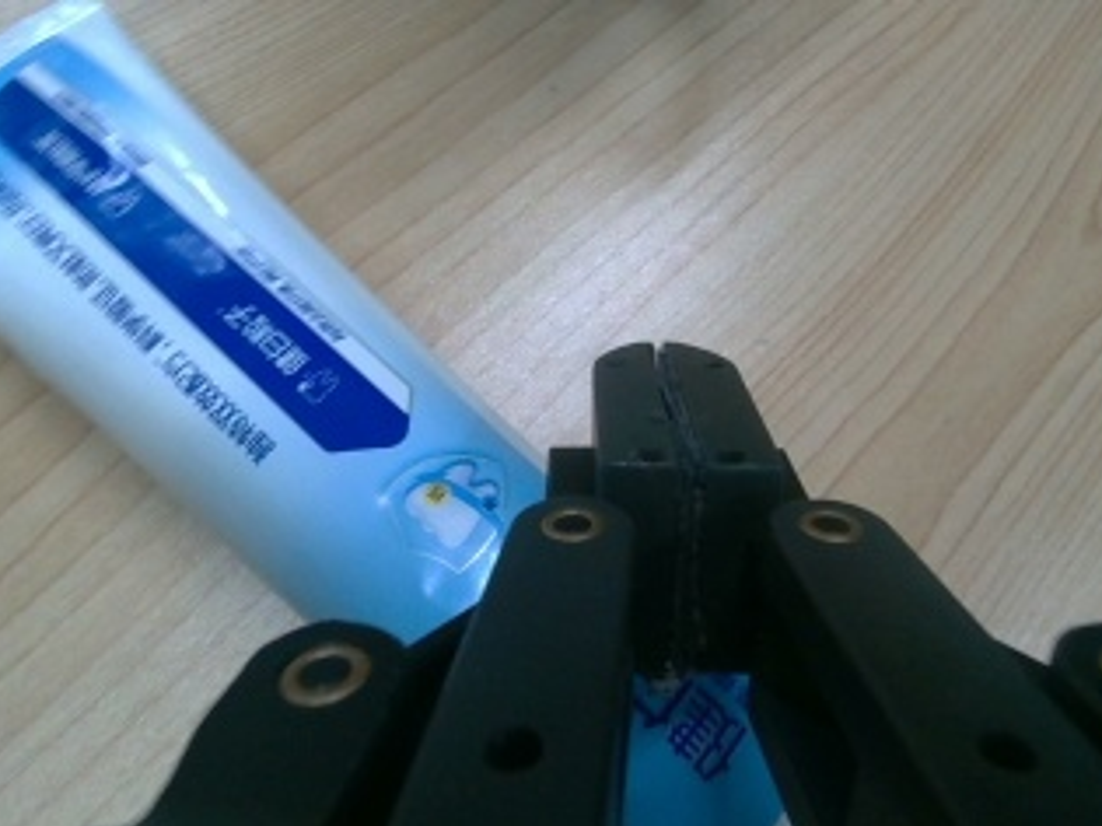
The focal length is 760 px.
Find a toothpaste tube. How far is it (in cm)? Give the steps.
Pixel: (64, 201)
Endpoints: (103, 422), (302, 230)
Size in the image = √((302 − 103)² + (422 − 230)²) = 277 px
Physical size ≈ 4.1 cm
Distance from the camera = focal length × physical size ÷ size in the image = 760 × 4.1 ÷ 277 = 11.2 cm
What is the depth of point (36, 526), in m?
0.121
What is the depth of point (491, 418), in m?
0.109
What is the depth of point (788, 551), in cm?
7.2
